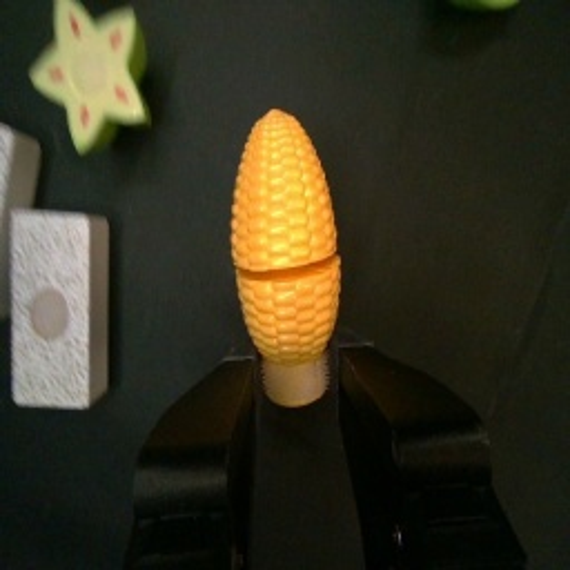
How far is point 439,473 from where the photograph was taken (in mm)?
71

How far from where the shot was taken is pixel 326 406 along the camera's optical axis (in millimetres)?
183

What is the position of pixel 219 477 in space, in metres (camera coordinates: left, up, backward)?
(0.013, -0.029, -0.070)

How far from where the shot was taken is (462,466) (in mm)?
71

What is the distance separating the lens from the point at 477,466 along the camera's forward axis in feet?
0.234

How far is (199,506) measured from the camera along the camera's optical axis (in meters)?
0.069

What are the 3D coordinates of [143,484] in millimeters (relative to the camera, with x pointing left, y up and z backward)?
(29, -30, -70)

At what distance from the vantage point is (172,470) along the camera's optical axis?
7.0 centimetres

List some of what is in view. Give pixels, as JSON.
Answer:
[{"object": "dark table", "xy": [457, 201]}]

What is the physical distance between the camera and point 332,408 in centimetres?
18.3

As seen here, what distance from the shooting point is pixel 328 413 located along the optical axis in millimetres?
183
